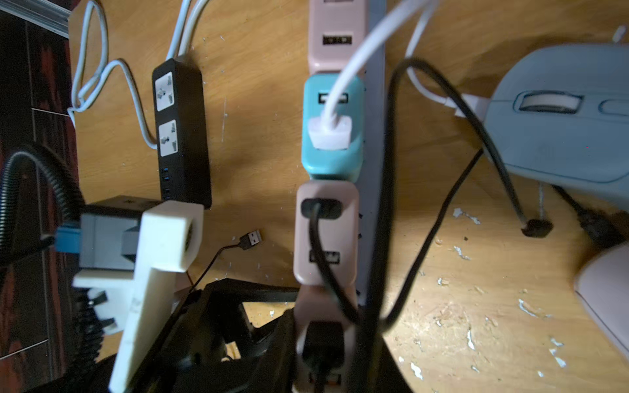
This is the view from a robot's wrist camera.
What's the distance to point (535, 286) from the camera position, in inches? 5.1 in
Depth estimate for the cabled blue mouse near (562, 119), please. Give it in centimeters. 10.0 cm
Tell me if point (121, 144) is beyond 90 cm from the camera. no
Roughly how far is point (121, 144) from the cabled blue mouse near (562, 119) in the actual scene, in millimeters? 512 mm
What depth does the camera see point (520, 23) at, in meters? 0.129 m
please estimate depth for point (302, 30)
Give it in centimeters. 19.6 cm
